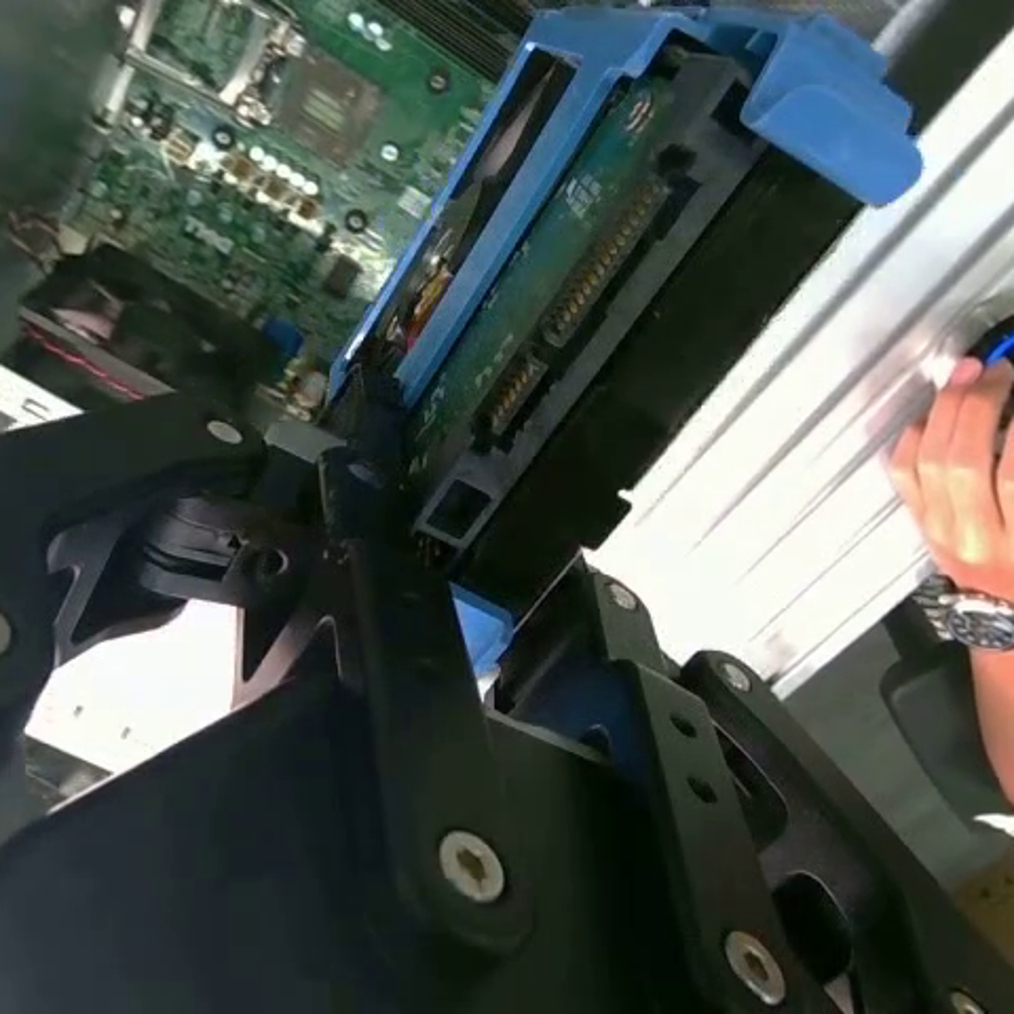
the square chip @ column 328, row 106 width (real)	4 cm.
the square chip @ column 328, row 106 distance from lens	39 cm.
